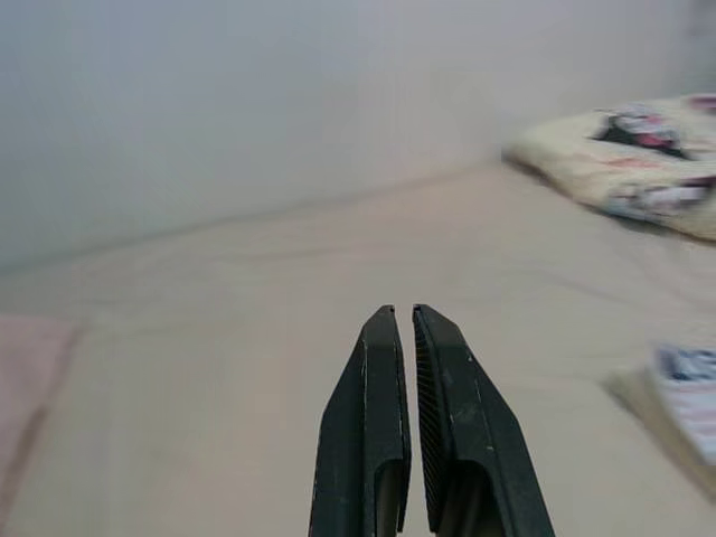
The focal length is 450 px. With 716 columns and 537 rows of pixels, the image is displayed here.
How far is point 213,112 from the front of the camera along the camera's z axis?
2.813 feet

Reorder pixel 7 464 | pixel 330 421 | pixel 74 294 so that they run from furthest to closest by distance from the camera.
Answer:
pixel 74 294, pixel 7 464, pixel 330 421

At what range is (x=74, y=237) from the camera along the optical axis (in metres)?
0.885

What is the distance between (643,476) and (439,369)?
0.496 m

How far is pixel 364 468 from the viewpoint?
6.6cm

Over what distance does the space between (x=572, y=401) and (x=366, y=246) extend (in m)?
0.441

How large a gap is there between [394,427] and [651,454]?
0.525 metres

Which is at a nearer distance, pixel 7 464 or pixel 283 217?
pixel 7 464

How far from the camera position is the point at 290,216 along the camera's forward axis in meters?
0.958

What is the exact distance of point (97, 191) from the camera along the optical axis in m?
0.861

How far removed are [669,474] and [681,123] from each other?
89.3cm

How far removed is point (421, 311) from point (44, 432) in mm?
627

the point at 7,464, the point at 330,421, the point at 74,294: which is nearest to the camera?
the point at 330,421

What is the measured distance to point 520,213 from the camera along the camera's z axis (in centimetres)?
89.4

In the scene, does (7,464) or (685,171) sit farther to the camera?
(685,171)

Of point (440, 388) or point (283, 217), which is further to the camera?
point (283, 217)

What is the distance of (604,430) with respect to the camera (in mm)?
495

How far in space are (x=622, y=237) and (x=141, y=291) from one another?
2.831 ft

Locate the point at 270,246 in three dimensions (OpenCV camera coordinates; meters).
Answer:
(-0.171, -0.030, 0.870)

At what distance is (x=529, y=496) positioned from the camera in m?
0.064

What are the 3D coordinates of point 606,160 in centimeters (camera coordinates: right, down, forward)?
(49.8, -20.5, 90.6)

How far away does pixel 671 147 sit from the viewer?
0.968m

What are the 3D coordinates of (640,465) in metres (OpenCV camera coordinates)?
(0.286, 0.207, 0.458)
